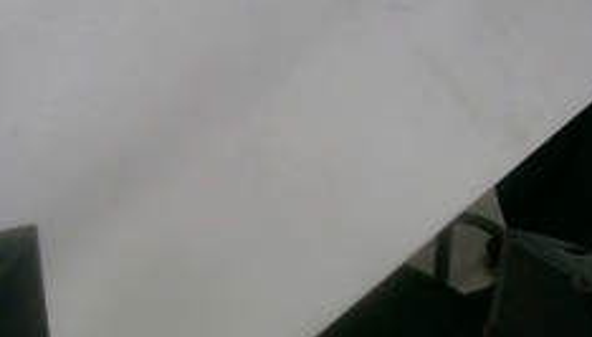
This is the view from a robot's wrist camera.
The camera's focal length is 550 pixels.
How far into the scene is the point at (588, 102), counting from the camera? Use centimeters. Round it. about 30 centimeters
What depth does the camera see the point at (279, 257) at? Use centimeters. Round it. about 27 centimeters
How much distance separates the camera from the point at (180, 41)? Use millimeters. about 247 millimeters
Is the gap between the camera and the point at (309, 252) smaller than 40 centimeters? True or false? true
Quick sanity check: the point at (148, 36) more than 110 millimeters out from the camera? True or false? true
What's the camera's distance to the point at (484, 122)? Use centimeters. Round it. about 29 centimeters
